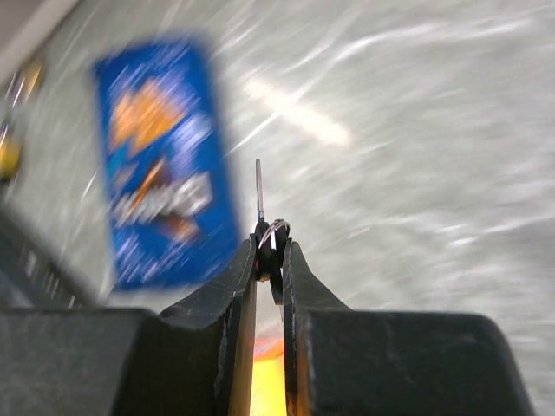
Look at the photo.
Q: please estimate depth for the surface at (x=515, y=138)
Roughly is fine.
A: 0.30 m
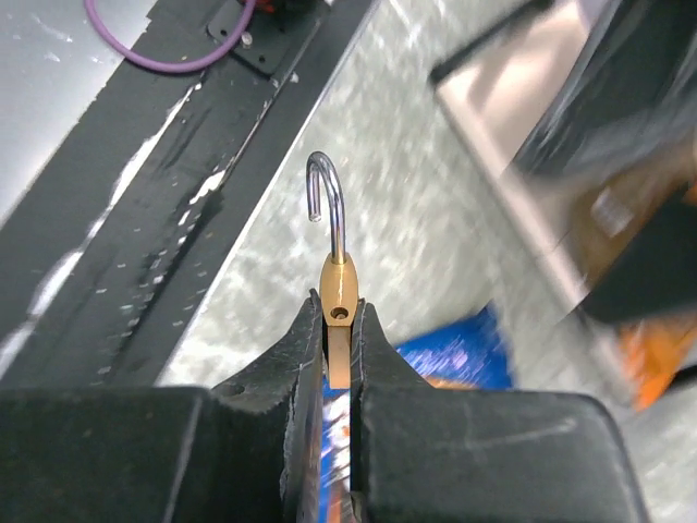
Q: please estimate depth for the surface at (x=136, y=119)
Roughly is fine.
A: 0.36 m
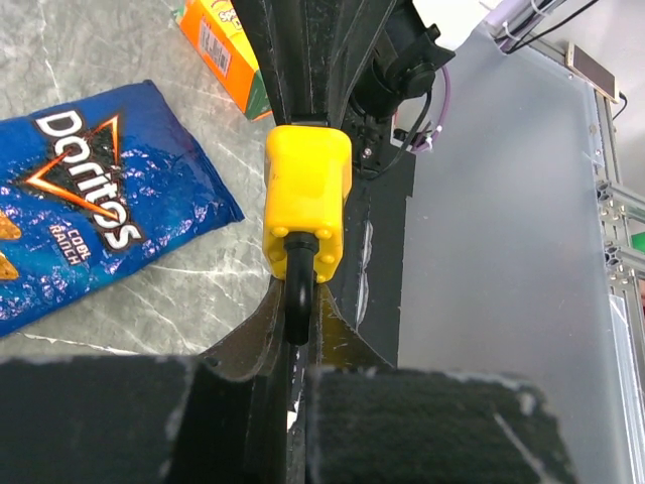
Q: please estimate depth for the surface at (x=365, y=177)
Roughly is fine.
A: 0.49 m
